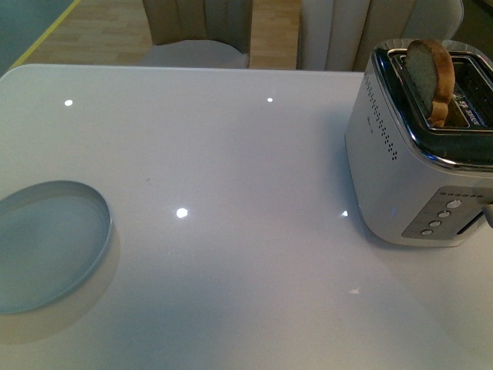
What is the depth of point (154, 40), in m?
1.51
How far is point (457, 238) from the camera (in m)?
0.40
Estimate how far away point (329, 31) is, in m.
1.06
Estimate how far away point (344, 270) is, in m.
0.43
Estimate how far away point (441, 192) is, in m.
0.32
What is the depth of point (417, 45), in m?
0.35
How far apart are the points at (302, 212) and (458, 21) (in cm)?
89.5
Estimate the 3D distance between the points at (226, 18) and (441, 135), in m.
1.24
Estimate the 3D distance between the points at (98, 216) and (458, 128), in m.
0.49
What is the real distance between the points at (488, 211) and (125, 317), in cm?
44.3
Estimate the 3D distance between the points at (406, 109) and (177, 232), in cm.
34.8
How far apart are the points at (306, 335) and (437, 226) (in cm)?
20.9
